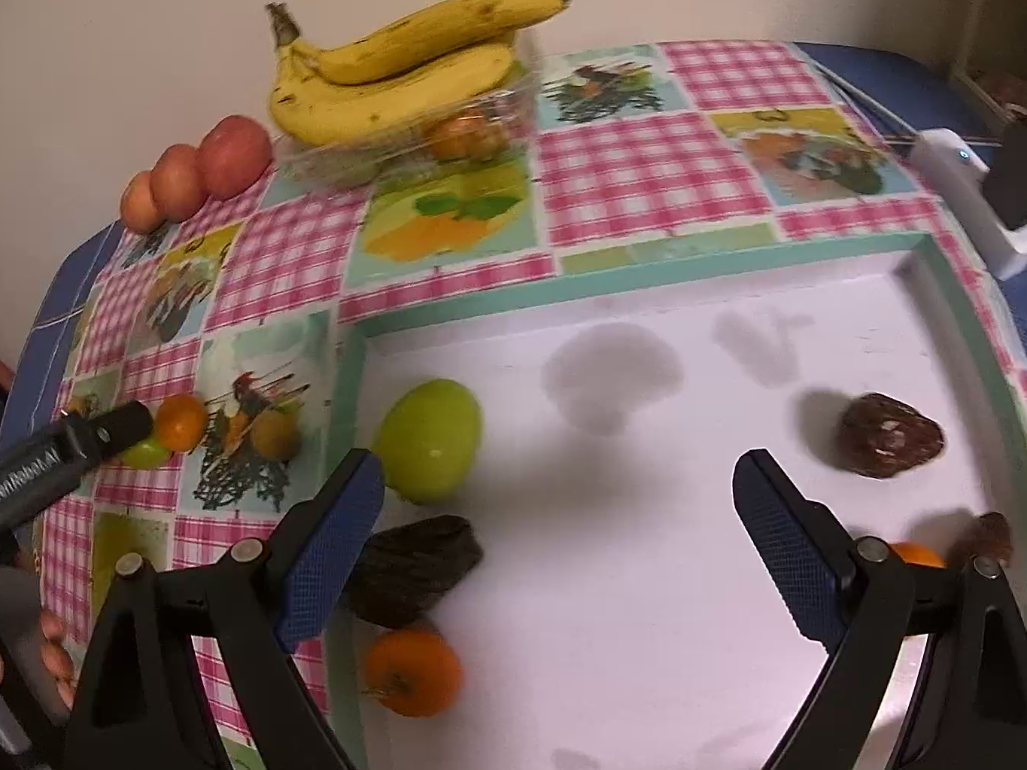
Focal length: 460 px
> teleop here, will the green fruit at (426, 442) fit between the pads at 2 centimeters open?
No.
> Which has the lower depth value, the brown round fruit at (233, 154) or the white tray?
Pretty sure it's the white tray.
